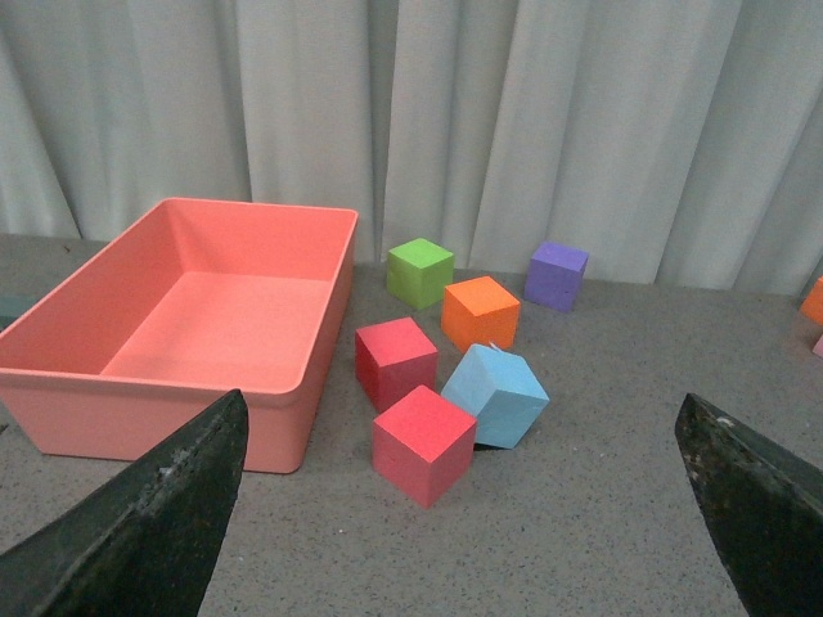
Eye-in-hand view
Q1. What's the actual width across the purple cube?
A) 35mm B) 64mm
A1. B

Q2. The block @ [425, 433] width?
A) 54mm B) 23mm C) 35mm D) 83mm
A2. D

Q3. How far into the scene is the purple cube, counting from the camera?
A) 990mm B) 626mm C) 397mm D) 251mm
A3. B

